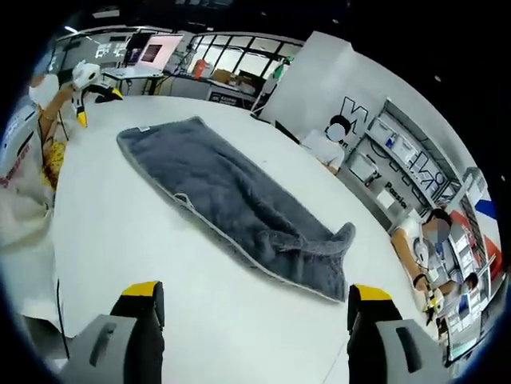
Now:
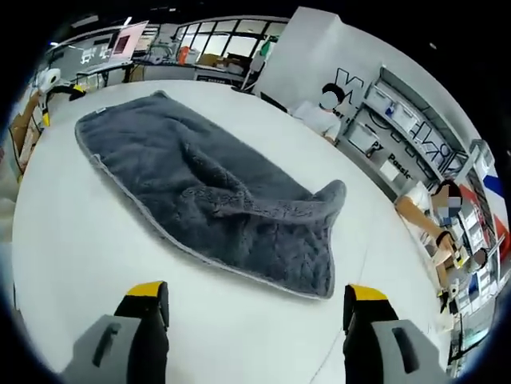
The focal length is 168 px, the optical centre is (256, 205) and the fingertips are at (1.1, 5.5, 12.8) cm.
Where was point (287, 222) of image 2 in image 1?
[320, 254]
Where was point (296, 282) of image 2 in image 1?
[327, 292]
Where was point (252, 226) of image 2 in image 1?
[301, 257]
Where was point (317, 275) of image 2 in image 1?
[337, 289]
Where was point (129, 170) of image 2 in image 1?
[206, 207]
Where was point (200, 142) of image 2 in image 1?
[256, 187]
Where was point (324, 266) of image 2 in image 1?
[341, 283]
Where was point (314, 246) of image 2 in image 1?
[334, 270]
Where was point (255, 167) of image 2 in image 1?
[296, 211]
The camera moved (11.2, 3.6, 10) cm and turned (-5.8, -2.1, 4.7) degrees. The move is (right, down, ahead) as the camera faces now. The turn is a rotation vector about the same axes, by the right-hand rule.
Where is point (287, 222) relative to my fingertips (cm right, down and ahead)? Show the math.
In image 1: (320, 254)
Lens distortion: too large to triangulate
Depth ≈ 24.6 cm
Right of the camera = (x - centre x) · depth / focal length = (287 - 256) · 24.6 / 168 = 4.5 cm
Down from the camera = (y - centre y) · depth / focal length = (222 - 205) · 24.6 / 168 = 2.5 cm
Offset = (right, down, depth) - fingertips = (4.5, 2.5, 24.6) - (1.1, 5.5, 12.8) = (3.4, -3.0, 11.8) cm
Between the fingers? no
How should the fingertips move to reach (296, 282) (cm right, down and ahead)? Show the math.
In image 1: (327, 292)
Lens distortion: too large to triangulate
Depth ≈ 18.9 cm
Right of the camera ≈ 4.9 cm
Down from the camera ≈ 9.6 cm
Offset = (right, down, depth) - fingertips = (4.9, 9.6, 18.9) - (1.1, 5.5, 12.8) = (3.8, 4.1, 6.1) cm
Between the fingers? no
